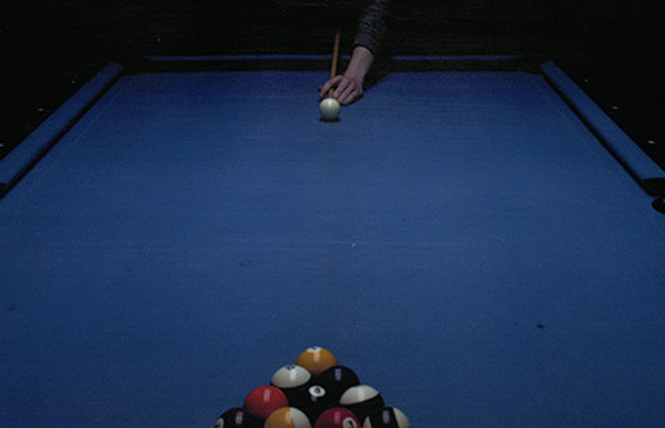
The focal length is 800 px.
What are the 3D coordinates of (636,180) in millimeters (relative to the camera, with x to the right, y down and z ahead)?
(871, -95, 2275)

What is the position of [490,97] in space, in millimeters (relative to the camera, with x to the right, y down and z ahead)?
(647, -476, 3268)

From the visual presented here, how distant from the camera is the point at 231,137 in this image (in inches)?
109

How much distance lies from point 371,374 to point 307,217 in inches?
29.1

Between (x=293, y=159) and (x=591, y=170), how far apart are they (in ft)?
3.02

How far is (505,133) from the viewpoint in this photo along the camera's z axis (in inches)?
110

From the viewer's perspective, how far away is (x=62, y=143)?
2717 mm

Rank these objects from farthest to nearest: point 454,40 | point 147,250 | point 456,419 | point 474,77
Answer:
1. point 454,40
2. point 474,77
3. point 147,250
4. point 456,419

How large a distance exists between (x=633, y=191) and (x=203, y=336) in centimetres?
132

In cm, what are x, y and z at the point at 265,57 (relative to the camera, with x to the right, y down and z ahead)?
(-31, -73, 372)

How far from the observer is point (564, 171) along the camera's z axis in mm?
2394

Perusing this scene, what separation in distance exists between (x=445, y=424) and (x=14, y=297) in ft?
3.24

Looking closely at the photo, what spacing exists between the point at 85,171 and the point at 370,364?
4.48 feet

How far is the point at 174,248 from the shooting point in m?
1.93

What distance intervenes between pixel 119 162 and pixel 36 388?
48.9 inches

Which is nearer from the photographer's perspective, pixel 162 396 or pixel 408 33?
pixel 162 396

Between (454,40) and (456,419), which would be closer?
(456,419)

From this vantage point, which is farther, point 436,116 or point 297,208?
point 436,116

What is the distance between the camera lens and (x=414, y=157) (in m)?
2.57

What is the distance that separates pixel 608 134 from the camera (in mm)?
2619

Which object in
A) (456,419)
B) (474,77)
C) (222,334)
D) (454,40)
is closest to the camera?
(456,419)

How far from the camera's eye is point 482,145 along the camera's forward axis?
2677mm

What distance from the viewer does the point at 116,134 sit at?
2.81 metres
